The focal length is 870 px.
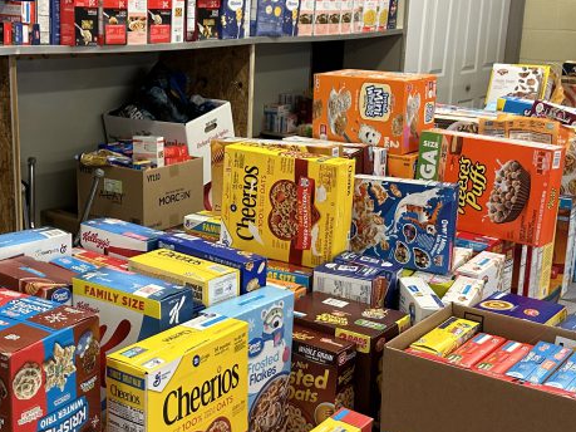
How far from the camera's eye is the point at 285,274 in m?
2.19

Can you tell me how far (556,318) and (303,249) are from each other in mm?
638

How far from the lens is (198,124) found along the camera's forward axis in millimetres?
4303

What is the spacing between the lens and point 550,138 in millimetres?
2910

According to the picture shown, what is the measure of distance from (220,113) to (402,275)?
2437 mm

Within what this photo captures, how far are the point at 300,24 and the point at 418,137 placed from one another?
1.91 meters

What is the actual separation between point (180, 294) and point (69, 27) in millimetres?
2290

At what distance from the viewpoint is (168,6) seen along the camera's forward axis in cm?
401

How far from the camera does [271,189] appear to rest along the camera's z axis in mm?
2303

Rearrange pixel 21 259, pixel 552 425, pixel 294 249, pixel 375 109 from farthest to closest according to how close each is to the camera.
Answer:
pixel 375 109 > pixel 294 249 > pixel 21 259 > pixel 552 425

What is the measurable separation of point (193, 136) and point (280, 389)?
2.65m

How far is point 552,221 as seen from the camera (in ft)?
8.91

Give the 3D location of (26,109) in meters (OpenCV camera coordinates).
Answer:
(-1.27, -0.52, 4.15)

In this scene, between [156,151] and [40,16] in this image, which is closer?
[40,16]

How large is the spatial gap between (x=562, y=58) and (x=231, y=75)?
346cm

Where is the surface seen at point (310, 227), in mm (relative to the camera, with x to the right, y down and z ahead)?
(56, 30, 2268)

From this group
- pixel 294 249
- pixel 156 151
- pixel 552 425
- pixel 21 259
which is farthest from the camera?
pixel 156 151

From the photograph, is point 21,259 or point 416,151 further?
point 416,151

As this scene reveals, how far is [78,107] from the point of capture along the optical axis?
14.5 ft

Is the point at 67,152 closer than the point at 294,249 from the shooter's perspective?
No

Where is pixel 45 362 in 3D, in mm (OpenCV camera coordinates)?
(-369, 222, 1306)

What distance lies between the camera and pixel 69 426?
4.55ft

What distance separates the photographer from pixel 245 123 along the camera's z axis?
475 cm
